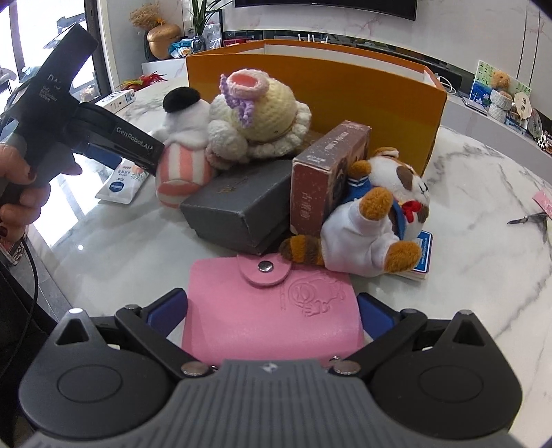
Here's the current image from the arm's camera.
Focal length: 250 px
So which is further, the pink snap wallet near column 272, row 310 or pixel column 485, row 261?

pixel column 485, row 261

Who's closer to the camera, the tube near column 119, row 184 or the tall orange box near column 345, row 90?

the tall orange box

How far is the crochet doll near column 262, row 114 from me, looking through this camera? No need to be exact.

165 mm

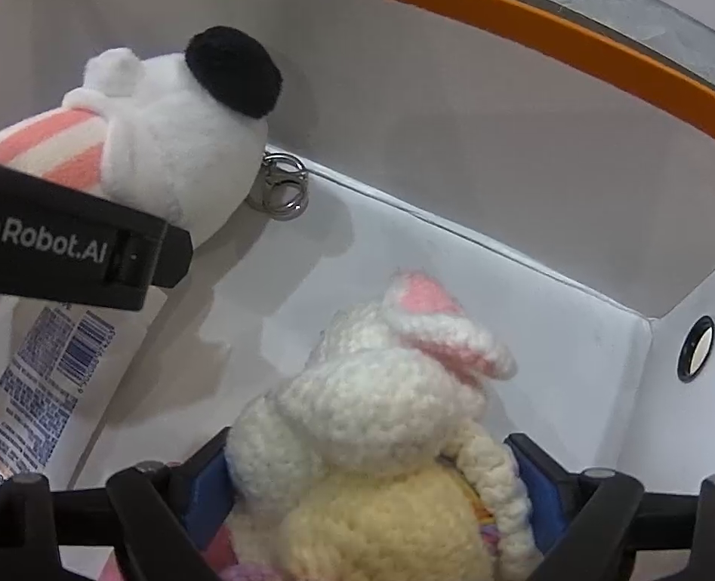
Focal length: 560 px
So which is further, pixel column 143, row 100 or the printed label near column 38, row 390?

the printed label near column 38, row 390

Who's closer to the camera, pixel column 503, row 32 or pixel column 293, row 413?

pixel column 293, row 413

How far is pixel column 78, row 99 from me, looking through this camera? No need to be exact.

149 mm

